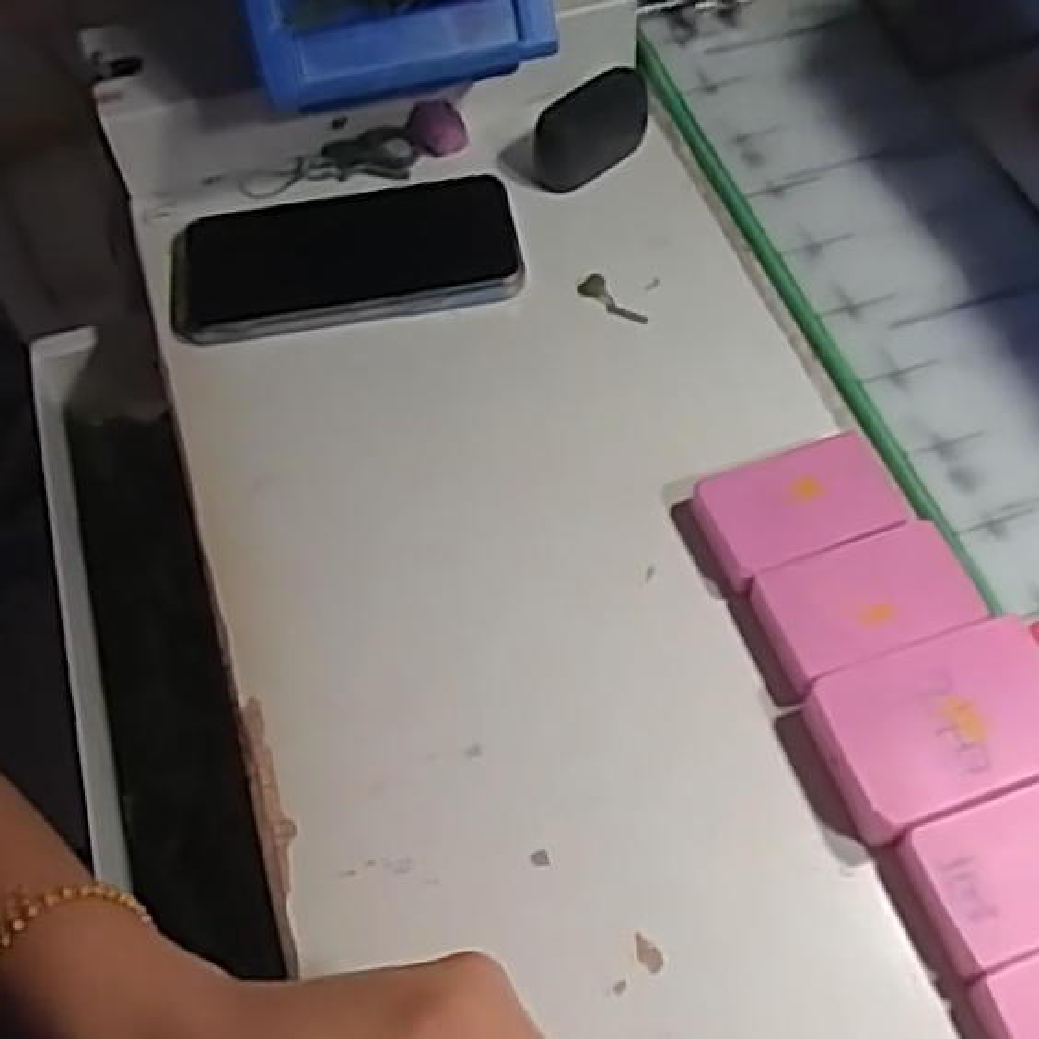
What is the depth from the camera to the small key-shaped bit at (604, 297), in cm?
50.6
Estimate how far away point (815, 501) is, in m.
0.425
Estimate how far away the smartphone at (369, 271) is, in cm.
52.6
